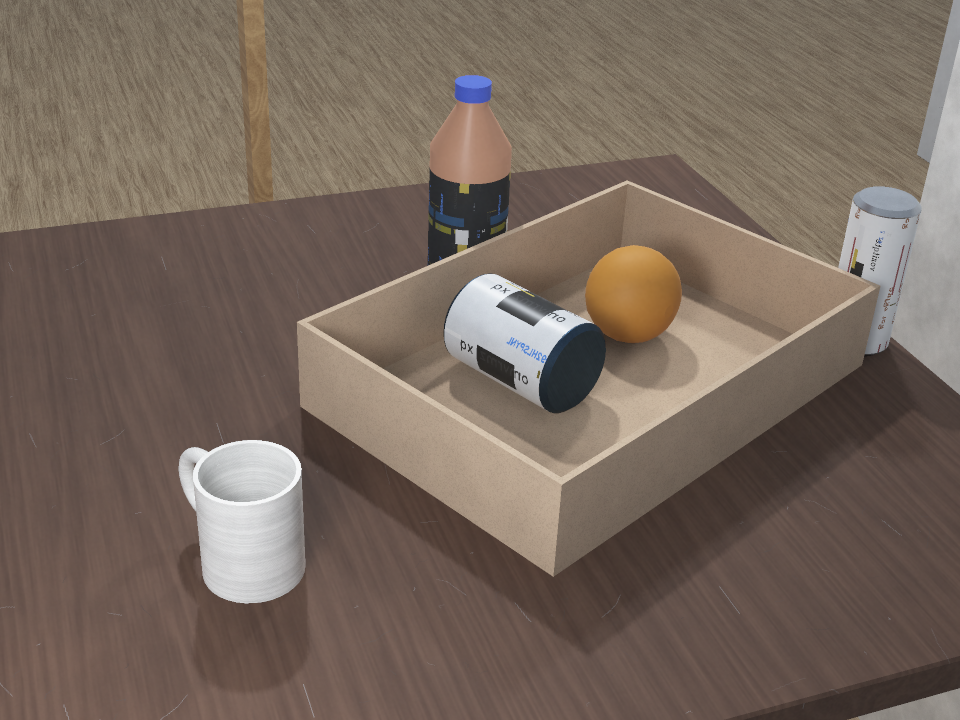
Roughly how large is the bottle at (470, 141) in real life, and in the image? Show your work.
True size ≈ 14.3 cm
Opposite edges: (468, 247), (472, 75)
Size in the image = √((472 − 468)² + (247 − 75)²) = 172 px
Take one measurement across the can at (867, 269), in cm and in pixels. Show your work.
True size ≈ 5.2 cm
Opposite edges: (839, 262), (904, 278)
Size in the image = √((904 − 839)² + (278 − 262)²) = 67 px
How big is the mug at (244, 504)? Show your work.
True size ≈ 10.0 cm
Opposite edges: (236, 442), (257, 602)
Size in the image = √((257 − 236)² + (602 − 442)²) = 161 px
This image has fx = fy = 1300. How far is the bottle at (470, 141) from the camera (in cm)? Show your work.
Depth = focal length × true size / size in the image = 1300 × 14.3 / 172 = 108.1 cm
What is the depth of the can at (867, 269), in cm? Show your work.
Depth = focal length × true size / size in the image = 1300 × 5.2 / 67 = 100.9 cm
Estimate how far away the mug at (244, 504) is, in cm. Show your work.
Depth = focal length × true size / size in the image = 1300 × 10.0 / 161 = 80.7 cm
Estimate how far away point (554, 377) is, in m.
0.954
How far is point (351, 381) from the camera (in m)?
0.925
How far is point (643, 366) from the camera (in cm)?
105.1
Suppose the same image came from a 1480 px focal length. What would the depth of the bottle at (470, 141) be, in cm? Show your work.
Depth = focal length × true size / size in the image = 1480 × 14.3 / 172 = 123.0 cm
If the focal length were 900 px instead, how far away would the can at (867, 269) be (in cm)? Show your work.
Depth = focal length × true size / size in the image = 900 × 5.2 / 67 = 69.9 cm
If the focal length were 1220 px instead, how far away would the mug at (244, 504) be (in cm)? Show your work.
Depth = focal length × true size / size in the image = 1220 × 10.0 / 161 = 75.8 cm
